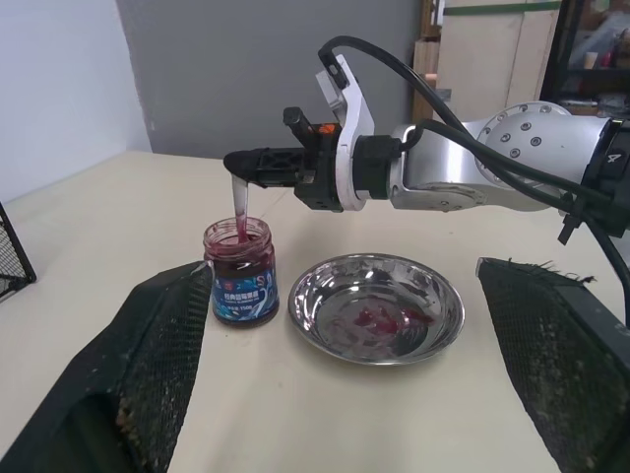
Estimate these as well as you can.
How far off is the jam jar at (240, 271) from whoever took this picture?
29.7 centimeters

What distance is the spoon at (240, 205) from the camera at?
32.3 centimeters

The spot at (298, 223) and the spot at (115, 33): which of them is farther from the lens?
The spot at (115, 33)

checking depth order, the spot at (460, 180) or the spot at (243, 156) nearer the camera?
The spot at (460, 180)

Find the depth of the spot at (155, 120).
85.5 centimeters

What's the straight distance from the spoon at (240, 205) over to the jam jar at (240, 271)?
5.8 centimeters

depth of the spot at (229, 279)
30.0 centimeters

